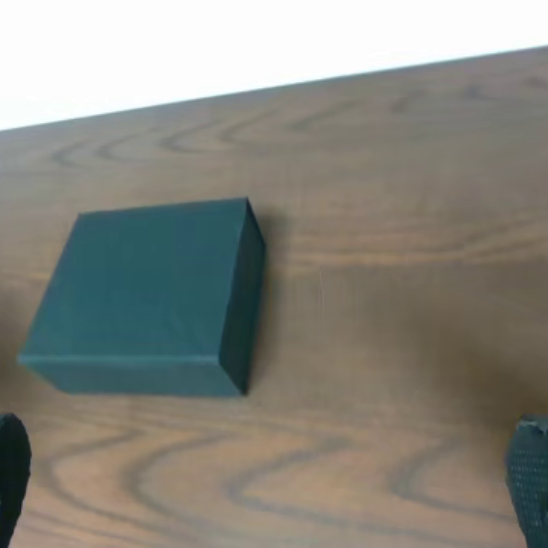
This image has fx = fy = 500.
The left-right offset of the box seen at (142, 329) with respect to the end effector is 111 mm left.
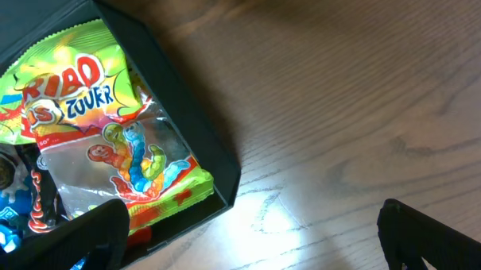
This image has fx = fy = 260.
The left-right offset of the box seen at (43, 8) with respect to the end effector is 148 mm left.
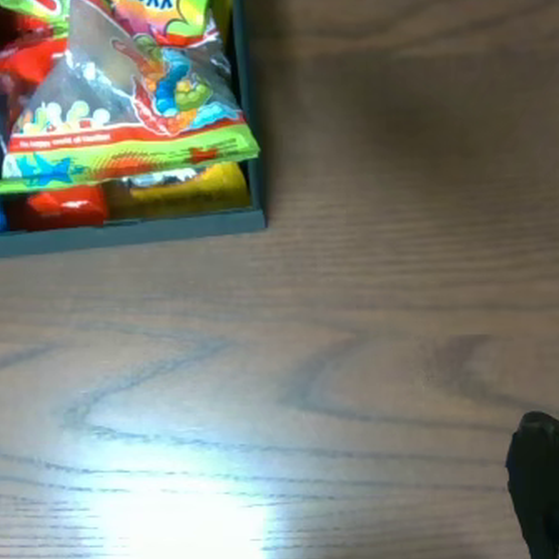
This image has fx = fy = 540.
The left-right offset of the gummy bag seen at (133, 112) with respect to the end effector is 54 mm left.
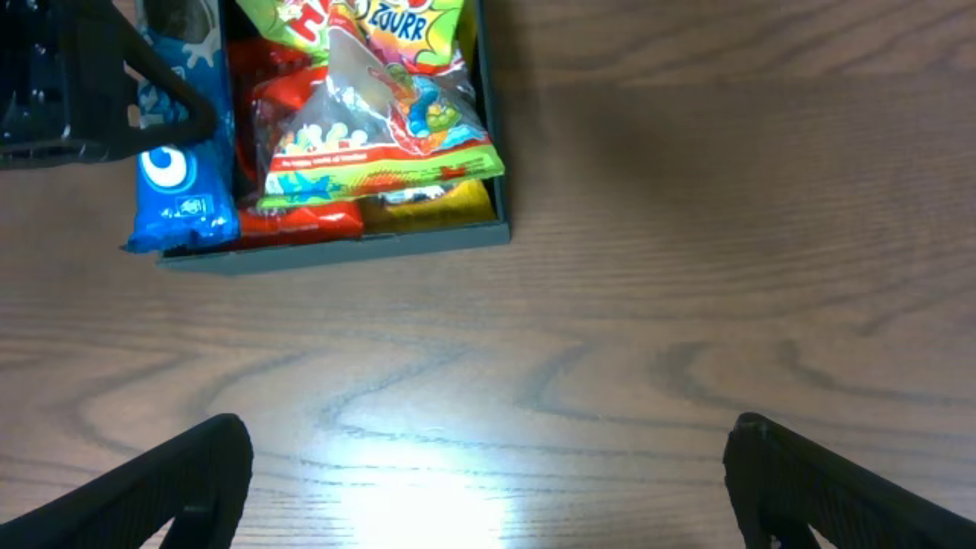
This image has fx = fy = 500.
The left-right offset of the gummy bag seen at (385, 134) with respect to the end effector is 52 mm left.
